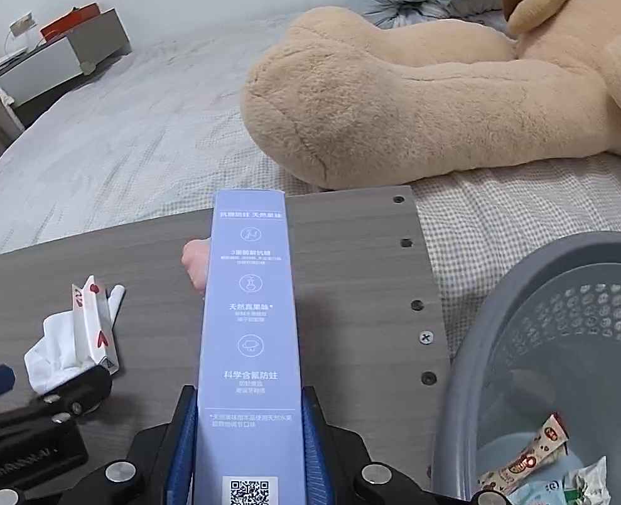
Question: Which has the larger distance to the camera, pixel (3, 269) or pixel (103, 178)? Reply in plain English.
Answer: Depth comparison of pixel (3, 269) and pixel (103, 178): the farther is pixel (103, 178).

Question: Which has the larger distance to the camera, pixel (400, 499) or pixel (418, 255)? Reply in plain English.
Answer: Depth comparison of pixel (400, 499) and pixel (418, 255): the farther is pixel (418, 255).

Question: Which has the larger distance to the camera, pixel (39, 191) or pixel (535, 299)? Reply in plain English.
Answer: Depth comparison of pixel (39, 191) and pixel (535, 299): the farther is pixel (39, 191).

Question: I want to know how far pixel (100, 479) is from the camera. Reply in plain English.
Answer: The picture puts pixel (100, 479) at a depth of 6.1 centimeters.

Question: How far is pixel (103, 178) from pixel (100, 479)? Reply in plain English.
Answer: Measured point to point, pixel (103, 178) and pixel (100, 479) are 67.7 centimeters apart.

